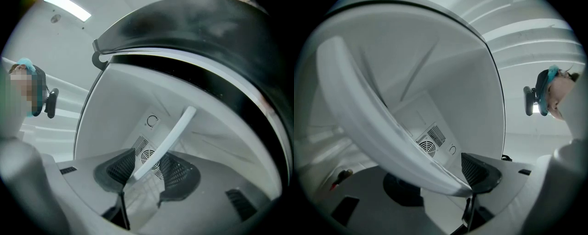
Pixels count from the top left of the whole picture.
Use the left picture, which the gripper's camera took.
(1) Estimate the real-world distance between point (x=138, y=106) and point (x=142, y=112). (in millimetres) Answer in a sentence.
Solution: distance from point (x=138, y=106) to point (x=142, y=112) is roughly 38 millimetres
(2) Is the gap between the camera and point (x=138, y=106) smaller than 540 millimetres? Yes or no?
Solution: yes
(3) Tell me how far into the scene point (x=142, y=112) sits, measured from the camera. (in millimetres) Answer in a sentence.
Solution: Relative to the camera, point (x=142, y=112) sits at a depth of 268 millimetres.
